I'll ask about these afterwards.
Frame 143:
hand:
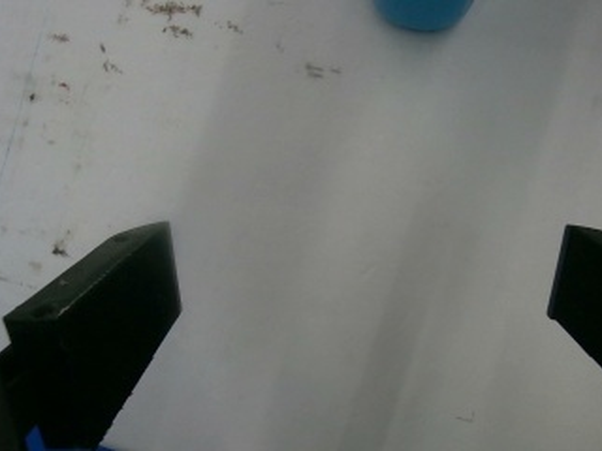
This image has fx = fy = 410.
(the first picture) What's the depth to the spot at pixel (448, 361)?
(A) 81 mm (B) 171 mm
(B) 171 mm

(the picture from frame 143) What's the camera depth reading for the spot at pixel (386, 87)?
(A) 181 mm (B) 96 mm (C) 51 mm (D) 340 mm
(A) 181 mm

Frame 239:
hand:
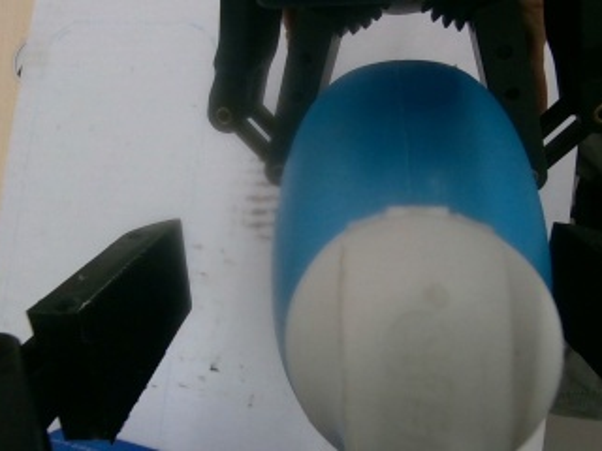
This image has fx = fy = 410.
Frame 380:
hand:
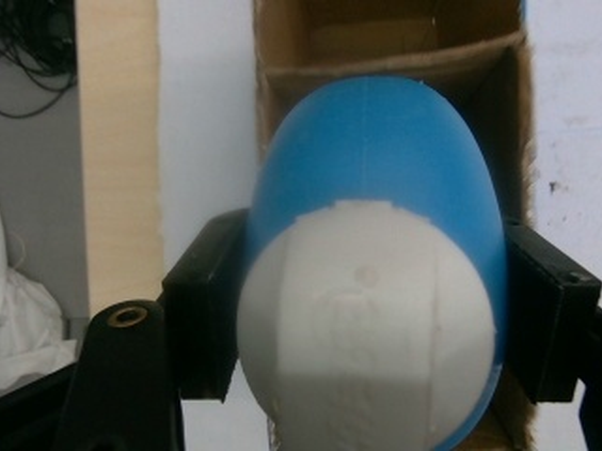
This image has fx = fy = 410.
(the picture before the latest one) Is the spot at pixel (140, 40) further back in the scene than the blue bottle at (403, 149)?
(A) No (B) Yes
(B) Yes

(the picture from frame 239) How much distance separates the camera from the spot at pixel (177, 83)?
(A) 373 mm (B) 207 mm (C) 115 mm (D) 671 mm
(A) 373 mm

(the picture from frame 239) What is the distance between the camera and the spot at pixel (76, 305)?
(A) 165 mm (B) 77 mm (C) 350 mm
(B) 77 mm

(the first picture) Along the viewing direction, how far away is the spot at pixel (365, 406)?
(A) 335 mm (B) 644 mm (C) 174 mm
(C) 174 mm

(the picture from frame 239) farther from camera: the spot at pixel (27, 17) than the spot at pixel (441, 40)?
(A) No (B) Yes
(B) Yes

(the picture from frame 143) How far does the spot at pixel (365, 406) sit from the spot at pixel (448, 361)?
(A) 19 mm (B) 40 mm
(B) 40 mm

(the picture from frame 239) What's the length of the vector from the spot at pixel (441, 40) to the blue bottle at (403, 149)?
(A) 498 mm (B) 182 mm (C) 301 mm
(C) 301 mm

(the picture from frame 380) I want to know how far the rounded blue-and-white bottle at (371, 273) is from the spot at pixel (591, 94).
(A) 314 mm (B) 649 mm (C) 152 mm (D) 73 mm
(A) 314 mm

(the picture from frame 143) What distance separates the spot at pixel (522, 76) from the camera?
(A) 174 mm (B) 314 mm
(A) 174 mm

